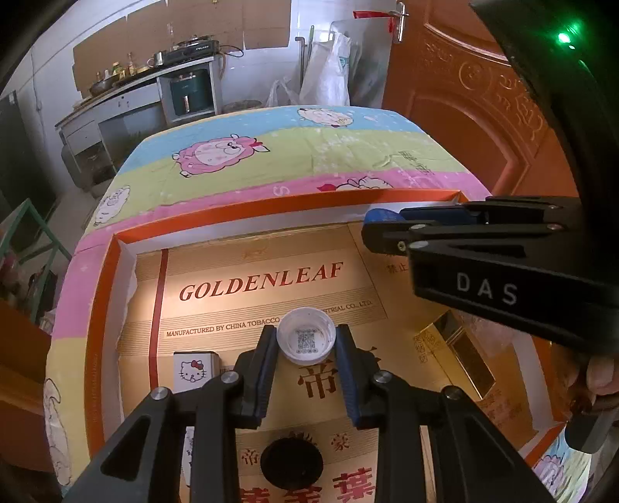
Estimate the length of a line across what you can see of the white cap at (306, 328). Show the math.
Physical span ≈ 3.1 cm
Edge pixels: (306, 307), (306, 365)
Span in pixels = 365 - 307 = 58 px
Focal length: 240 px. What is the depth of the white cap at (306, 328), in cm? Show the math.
Distance from the camera = focal length · physical span / span in pixels = 240 · 3.1 / 58 = 12.8 cm
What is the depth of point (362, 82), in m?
1.080
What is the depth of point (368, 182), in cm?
22.7
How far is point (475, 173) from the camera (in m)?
0.479
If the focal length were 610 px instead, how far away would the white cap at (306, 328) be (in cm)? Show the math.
Distance from the camera = focal length · physical span / span in pixels = 610 · 3.1 / 58 = 32.6 cm
